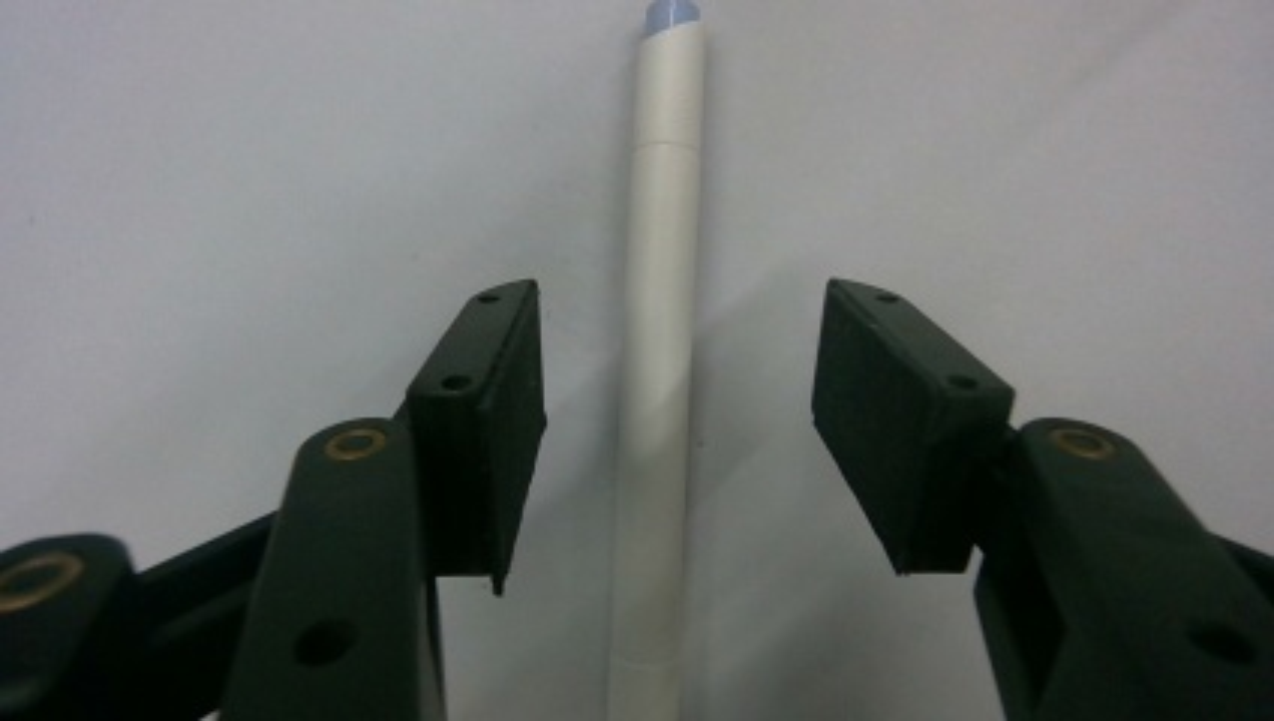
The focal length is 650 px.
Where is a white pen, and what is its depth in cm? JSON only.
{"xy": [647, 572], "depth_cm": 11.4}
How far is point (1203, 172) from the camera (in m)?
0.126
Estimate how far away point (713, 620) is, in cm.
12.7
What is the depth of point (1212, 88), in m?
0.127
